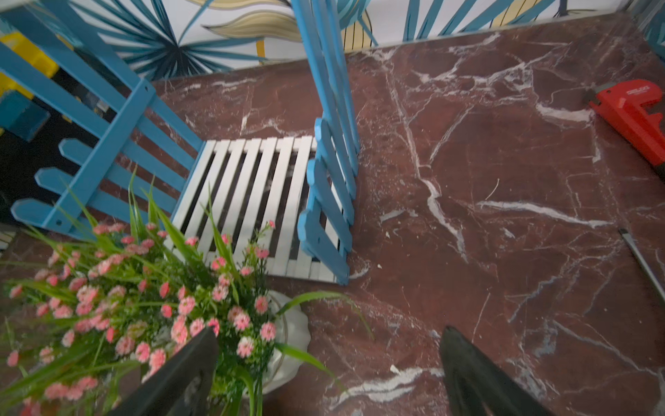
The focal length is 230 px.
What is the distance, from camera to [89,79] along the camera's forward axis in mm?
276

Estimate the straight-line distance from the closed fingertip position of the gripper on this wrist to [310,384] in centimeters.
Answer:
21.1

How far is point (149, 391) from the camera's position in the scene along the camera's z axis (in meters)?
0.062

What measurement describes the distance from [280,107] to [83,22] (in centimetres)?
27.0

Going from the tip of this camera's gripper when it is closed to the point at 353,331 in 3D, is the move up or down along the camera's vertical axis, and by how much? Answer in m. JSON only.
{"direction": "down", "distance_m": 0.084}

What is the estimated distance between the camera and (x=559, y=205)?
0.907ft

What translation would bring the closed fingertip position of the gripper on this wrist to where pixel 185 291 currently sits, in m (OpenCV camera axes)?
(-0.102, 0.006, 0.071)

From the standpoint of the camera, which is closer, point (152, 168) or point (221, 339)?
point (221, 339)

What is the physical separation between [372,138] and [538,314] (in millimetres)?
287

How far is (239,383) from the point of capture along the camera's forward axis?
6.39 inches

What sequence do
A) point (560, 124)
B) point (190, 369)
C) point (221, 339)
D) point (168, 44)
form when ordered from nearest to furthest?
point (190, 369) < point (221, 339) < point (560, 124) < point (168, 44)

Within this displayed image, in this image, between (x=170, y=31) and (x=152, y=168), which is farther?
(x=170, y=31)

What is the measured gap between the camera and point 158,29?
1.745 feet

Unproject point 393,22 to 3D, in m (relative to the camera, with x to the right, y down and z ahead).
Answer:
(0.132, -0.341, 0.464)

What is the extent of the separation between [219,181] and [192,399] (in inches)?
14.04

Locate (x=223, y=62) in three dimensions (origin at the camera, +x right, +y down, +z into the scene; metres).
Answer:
(-0.257, -0.330, 0.578)

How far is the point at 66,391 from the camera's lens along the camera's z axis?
15.9 centimetres

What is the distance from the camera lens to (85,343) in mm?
174

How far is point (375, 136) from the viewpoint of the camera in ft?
1.245

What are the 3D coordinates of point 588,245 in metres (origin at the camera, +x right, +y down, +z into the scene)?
(0.285, 0.040, 0.253)

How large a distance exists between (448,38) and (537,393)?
50.6cm

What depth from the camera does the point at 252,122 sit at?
1.514 ft

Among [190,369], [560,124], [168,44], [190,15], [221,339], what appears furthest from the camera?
[168,44]

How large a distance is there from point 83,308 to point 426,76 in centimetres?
51.5

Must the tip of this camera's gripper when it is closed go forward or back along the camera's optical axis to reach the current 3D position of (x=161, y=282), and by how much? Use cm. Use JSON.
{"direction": "forward", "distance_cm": 8.3}

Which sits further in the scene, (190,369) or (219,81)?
(219,81)

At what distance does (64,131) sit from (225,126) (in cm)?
33.4
